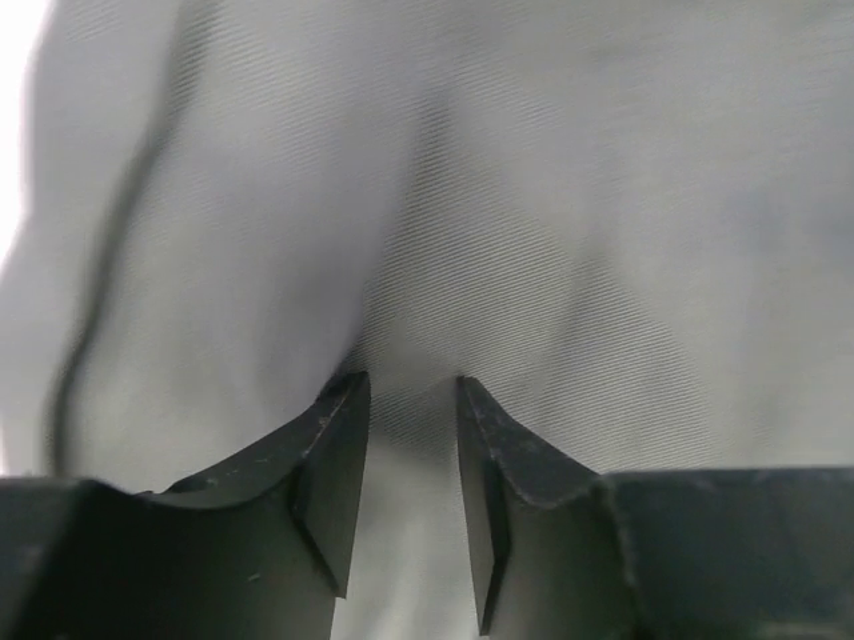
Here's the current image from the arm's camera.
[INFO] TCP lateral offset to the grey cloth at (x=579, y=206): Right: 1.8 inches.
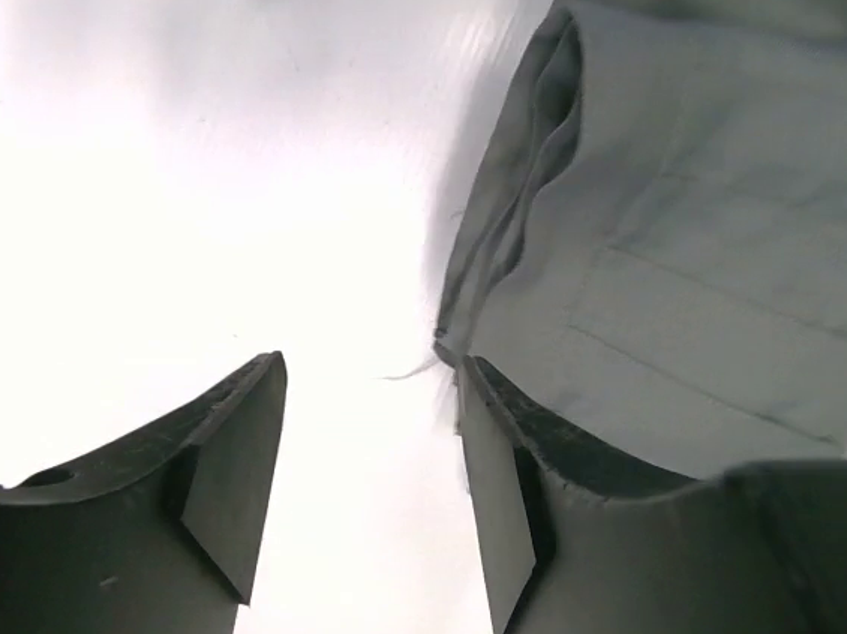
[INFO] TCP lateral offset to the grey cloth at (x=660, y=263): Right: 5.3 inches.
